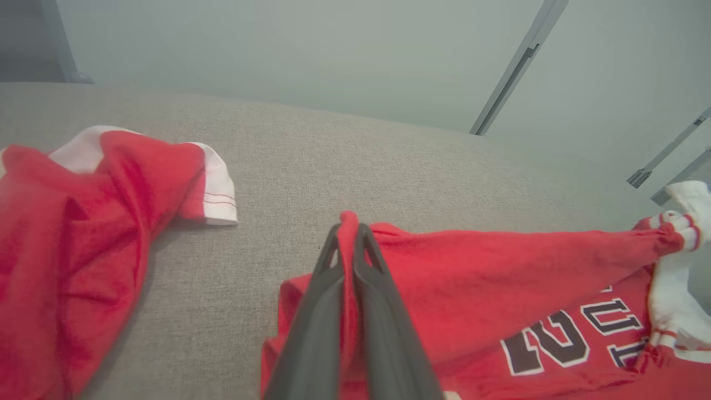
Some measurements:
Of the spot at x=155, y=222 and the spot at x=104, y=78, the more distant from the viewpoint is the spot at x=104, y=78.
The distance between the lens and the spot at x=624, y=350 is 0.187 meters.
Out of the spot at x=279, y=158 and the spot at x=560, y=61, the one further from the camera is the spot at x=560, y=61.
Along the camera's viewing axis, the spot at x=330, y=202 is 0.225 meters out.
The camera sees the spot at x=648, y=173 at a depth of 1.137 meters.
The distance of the spot at x=560, y=61 from the spot at x=330, y=202 is about 0.858 meters.
